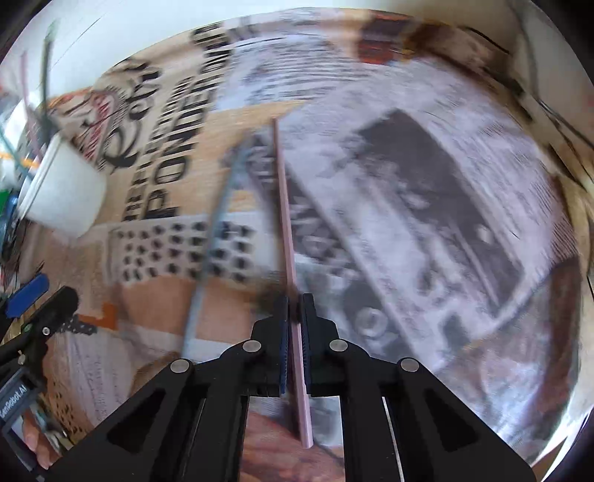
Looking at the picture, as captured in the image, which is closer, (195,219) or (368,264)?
(368,264)

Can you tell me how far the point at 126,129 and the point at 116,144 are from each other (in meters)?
0.025

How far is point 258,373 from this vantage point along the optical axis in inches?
2.72

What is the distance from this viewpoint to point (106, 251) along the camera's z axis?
16.6 centimetres

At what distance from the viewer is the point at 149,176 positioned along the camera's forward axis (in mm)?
179

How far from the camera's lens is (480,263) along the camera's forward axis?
11.4 centimetres

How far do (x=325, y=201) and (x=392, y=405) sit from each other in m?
0.118

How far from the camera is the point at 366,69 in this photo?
17.8cm

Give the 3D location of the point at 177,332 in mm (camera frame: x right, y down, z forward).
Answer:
(-76, 59, 134)

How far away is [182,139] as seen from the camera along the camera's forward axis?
0.184 m

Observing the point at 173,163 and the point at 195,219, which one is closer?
the point at 195,219

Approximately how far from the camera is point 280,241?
5.52 inches

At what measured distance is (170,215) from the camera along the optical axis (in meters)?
0.161

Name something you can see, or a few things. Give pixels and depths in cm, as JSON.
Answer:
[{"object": "matching slim grey chopstick", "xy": [219, 219], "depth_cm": 15.2}, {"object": "thin pink chopstick", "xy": [283, 193], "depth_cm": 14.9}]

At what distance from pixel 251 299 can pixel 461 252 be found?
138 mm

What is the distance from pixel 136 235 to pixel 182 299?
76 mm

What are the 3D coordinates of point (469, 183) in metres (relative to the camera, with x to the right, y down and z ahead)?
(0.134, -0.046, 0.129)

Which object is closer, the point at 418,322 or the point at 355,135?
the point at 418,322
